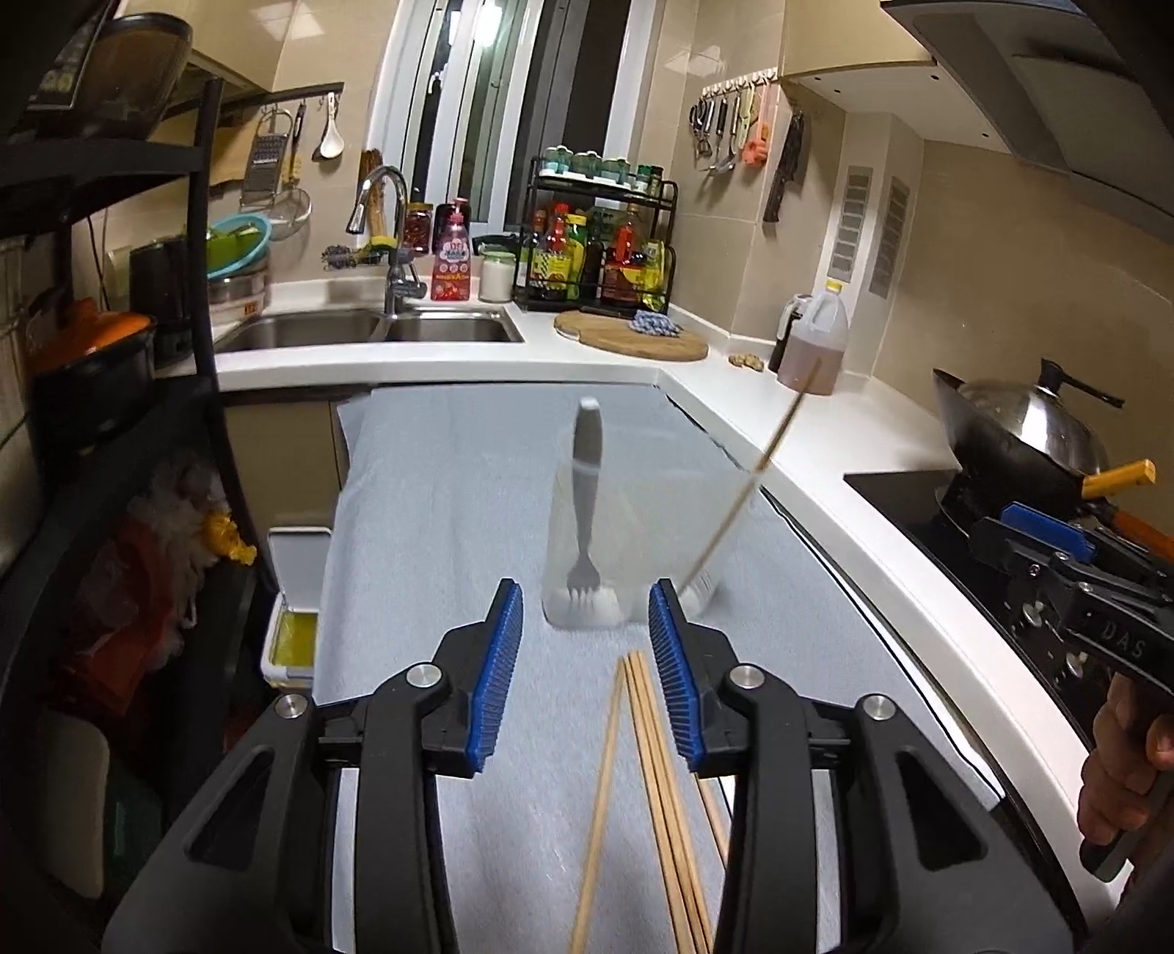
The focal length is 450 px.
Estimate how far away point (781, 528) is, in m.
0.504
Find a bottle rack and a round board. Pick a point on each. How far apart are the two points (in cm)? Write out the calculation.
Bottle rack: at (544, 190), depth ≈ 102.2 cm
Round board: at (601, 332), depth ≈ 91.6 cm
Gap in the image plane ≈ 48.0 cm
Depth gap = 102.2 - 91.6 = 10.6 cm
Straight-line distance = √(gap in the image plane² + depth gap²) = √(48.0² + 10.6²) = 49.2 cm
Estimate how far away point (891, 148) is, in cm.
63.0
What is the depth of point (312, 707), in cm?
6.2
